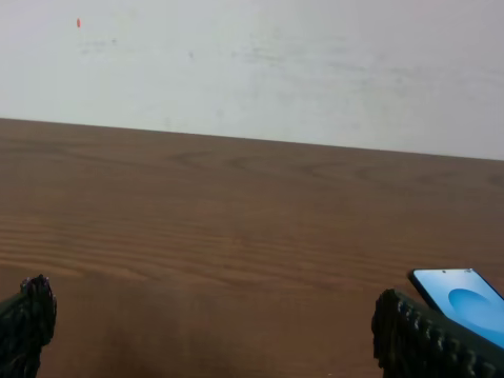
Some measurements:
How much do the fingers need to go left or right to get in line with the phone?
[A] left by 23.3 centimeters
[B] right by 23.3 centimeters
[B]
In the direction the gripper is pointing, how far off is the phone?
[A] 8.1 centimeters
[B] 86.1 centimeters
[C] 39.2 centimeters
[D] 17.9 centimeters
[D]
